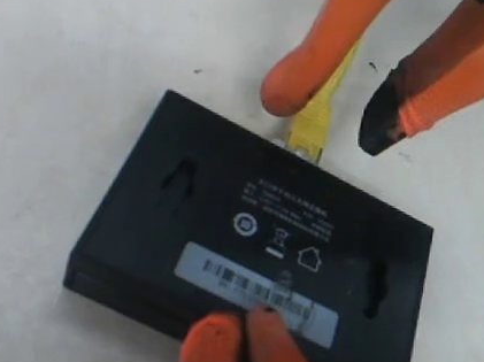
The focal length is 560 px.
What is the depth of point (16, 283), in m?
0.133
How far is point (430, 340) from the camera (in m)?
0.164
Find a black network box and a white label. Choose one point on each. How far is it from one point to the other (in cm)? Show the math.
Black network box: at (213, 220), depth ≈ 13.1 cm
White label: at (202, 268), depth ≈ 12.5 cm
Gap across the image ≈ 1.1 cm
Depth gap = 13.1 − 12.5 = 0.6 cm
Straight-line distance = √(gap across the image² + depth gap²) = √(1.1² + 0.6²) = 1.3 cm
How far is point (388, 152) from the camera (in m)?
0.191
